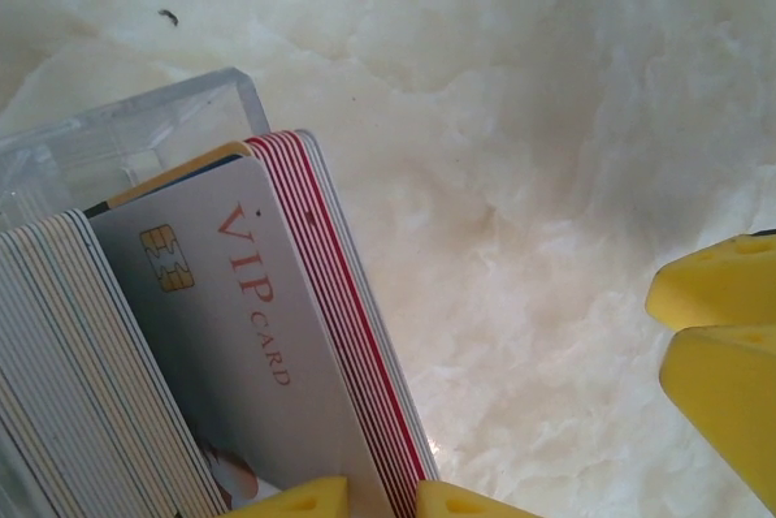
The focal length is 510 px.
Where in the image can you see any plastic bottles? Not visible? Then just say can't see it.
can't see it
Quick one: in the hand's frame, is the gold chip at 164,255 up or down from the tool line, and how far? Tell me briefly. Not visible? Then just say can't see it.
Roughly 4.4 centimeters up.
